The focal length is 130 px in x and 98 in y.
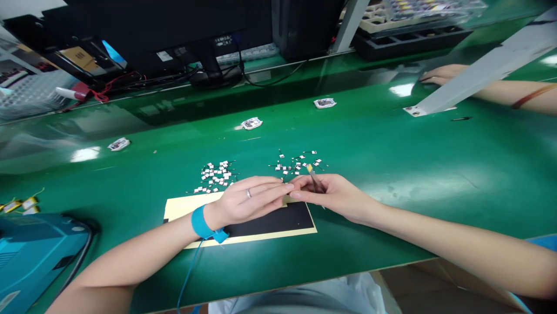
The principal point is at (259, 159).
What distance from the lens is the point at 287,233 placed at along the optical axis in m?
0.22

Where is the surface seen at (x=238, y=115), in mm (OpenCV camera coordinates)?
(-58, -164, 380)

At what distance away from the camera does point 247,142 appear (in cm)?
32.9

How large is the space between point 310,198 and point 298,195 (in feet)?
0.05

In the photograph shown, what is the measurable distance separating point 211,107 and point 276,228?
672mm

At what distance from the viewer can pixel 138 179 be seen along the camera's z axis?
31.1 centimetres

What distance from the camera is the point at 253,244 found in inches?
8.46

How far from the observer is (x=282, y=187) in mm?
145

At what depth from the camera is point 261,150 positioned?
31.0 cm

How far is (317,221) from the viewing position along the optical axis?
0.730 ft

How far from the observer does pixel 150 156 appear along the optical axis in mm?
348

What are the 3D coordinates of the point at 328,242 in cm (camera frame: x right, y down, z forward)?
(10.5, 16.7, 20.4)

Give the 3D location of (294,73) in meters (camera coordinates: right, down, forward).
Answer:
(0.113, -0.364, 0.430)

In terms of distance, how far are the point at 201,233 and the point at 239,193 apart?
105mm

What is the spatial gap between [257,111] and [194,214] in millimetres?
351

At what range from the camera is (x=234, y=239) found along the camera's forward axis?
223 mm
